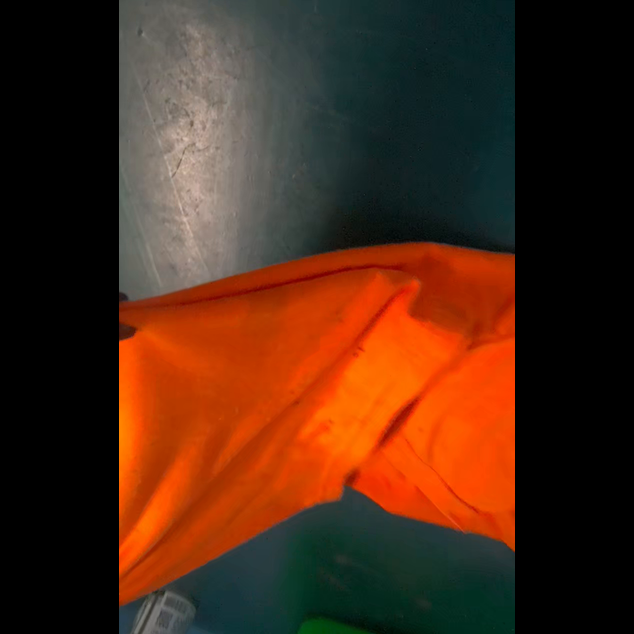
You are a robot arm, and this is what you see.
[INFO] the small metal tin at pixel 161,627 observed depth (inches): 17.4
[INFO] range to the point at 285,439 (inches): 9.0
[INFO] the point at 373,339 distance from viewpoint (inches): 7.8
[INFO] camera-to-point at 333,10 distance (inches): 5.7
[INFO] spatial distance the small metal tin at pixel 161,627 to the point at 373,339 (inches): 19.9
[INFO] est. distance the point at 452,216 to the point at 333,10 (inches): 4.1
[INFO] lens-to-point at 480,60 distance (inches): 5.6
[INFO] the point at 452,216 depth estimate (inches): 6.8
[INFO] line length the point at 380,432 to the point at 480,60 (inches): 8.3
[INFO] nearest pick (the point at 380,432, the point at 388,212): point at 388,212
